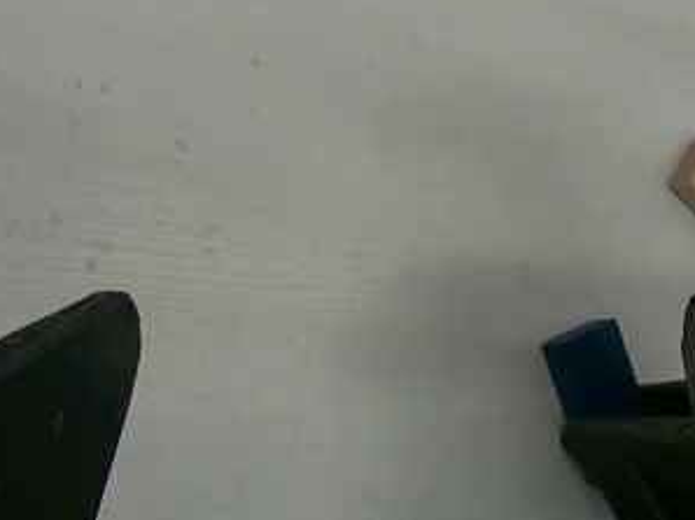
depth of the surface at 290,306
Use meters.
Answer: Roughly 0.323 meters.
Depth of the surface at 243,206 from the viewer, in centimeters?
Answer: Roughly 32.1 centimeters.
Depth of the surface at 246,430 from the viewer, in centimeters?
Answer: Roughly 31.2 centimeters.
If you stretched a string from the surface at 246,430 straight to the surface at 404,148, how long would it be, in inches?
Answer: Roughly 4.7 inches.
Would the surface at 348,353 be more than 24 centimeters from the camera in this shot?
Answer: Yes.
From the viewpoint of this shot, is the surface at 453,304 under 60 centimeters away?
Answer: Yes.
